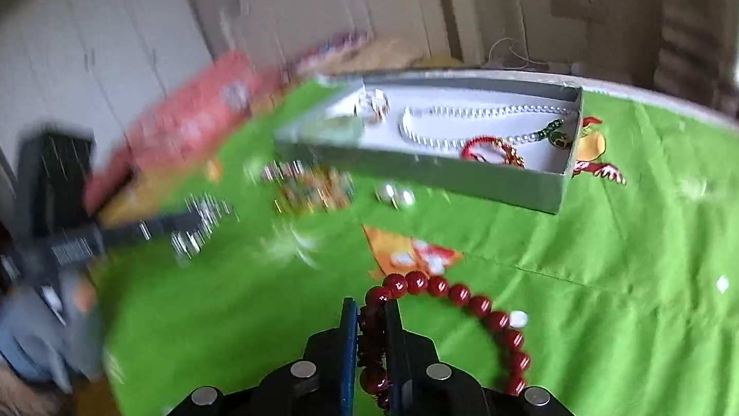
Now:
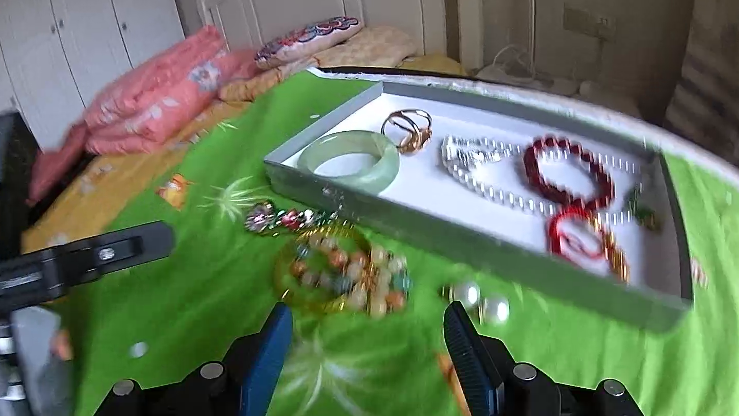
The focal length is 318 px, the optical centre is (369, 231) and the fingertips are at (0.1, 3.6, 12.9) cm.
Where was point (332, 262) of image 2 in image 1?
[307, 185]
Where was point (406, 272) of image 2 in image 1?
[351, 184]
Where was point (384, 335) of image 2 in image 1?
[333, 220]
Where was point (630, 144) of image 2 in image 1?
[552, 89]
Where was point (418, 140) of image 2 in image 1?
[380, 113]
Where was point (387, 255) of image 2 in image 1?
[338, 174]
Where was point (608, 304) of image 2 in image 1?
[492, 188]
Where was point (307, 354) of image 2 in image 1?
[284, 234]
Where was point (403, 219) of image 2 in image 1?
[358, 158]
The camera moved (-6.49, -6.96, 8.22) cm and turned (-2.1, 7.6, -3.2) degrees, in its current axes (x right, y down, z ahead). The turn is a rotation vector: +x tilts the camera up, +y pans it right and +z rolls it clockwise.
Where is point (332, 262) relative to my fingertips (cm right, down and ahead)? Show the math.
Match in image 1: (307, 185)
Lens distortion: small
Corrected for the turn = (307, 185) rotated by (2.1, -7.6, 3.2) degrees = (264, 166)
Parallax in y = 166 − 262 = -96 px
Pixels from centre = 166 − 231 = -65 px
Depth = (focal length × move down − pixels from centre × move ahead) ÷ parallax = (318 × (-6.96) − (-65) × 8.22) ÷ (-96) = (-2213.28 − (-534.3)) ÷ (-96) = -1678.98 ÷ (-96) = 17.5 cm
Right of the camera = (x − centre x) × depth ÷ focal length = (332 − 369) × 17.5 ÷ 318 = -2.0 cm
Down from the camera = (y − centre y) × depth ÷ focal length = (262 − 231) × 17.5 ÷ 318 = 1.7 cm
Offset = (right, down, depth) − fingertips = (-2.0, 1.7, 17.5) − (0.1, 3.6, 12.9) = (-2.1, -1.9, 4.6) cm
Is that point where the fingertips would close? no
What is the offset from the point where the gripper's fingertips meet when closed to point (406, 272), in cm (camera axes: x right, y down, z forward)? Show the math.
Match in image 1: (351, 184)
Lens distortion: small
Corrected for the turn = (351, 184) rotated by (2.1, -7.6, 3.2) degrees = (311, 169)
Parallax in y = 169 − 272 = -103 px
Pixels from centre = 169 − 231 = -62 px
Depth = (focal length × move down − pixels from centre × move ahead) ÷ parallax = (318 × (-6.96) − (-62) × 8.22) ÷ (-103) = (-2213.28 − (-509.64)) ÷ (-103) = -1703.64 ÷ (-103) = 16.5 cm
Right of the camera = (x − centre x) × depth ÷ focal length = (406 − 369) × 16.5 ÷ 318 = 1.9 cm
Down from the camera = (y − centre y) × depth ÷ focal length = (272 − 231) × 16.5 ÷ 318 = 2.1 cm
Offset = (right, down, depth) − fingertips = (1.9, 2.1, 16.5) − (0.1, 3.6, 12.9) = (1.8, -1.5, 3.6) cm
Is that point where the fingertips would close? no
